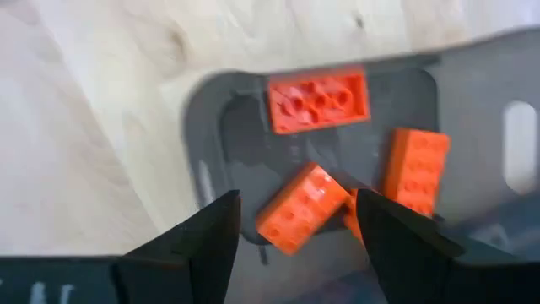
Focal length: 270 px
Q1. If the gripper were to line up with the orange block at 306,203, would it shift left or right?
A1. right

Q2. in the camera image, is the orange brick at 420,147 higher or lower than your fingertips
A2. higher

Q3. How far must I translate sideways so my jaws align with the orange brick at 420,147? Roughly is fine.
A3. right: 95 millimeters

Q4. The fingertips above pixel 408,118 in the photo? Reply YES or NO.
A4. NO

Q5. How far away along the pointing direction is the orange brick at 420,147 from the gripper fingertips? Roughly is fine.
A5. 86 millimeters

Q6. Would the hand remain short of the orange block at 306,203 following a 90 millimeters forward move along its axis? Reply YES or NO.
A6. NO

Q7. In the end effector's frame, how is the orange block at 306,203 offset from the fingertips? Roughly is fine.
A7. right: 14 millimeters; down: 43 millimeters; forward: 70 millimeters

